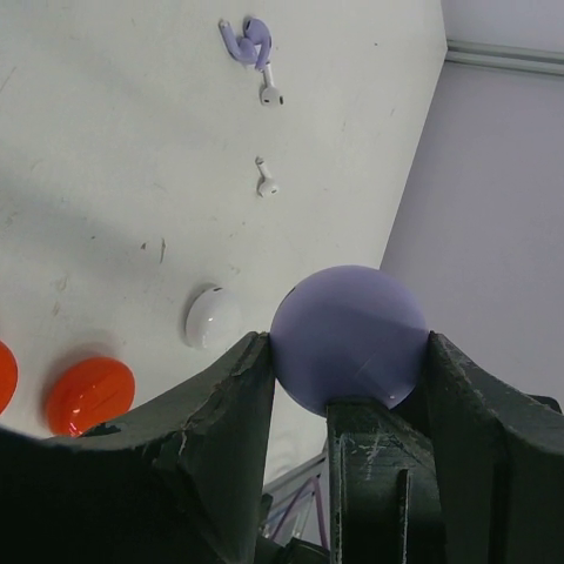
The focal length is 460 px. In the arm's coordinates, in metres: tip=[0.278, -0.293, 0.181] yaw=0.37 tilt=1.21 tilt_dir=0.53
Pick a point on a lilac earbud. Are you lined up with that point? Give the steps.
Lilac earbud: at (241, 47)
Spot straight below the gripper: (1, 237)
Offset right in the picture ≈ 0.181 m
Offset up in the picture ≈ 0.033 m
Picture right, in the arm's axes = (cos(yaw), sin(yaw)) = (cos(0.37), sin(0.37)) = (0.932, 0.362)
Picture up, in the arm's axes = (-sin(yaw), cos(yaw)) = (-0.362, 0.932)
Move = offset right · picture right + offset up · picture up = 0.181 · (0.932, 0.362) + 0.033 · (-0.362, 0.932) = (0.157, 0.096) m
Target = tip + move = (0.278, -0.293) + (0.157, 0.096) = (0.435, -0.197) m
Distance to move = √(0.157² + 0.096²) = 0.184 m
Lined up (within 0.02 m)? 0.184 ≥ 0.02, so no
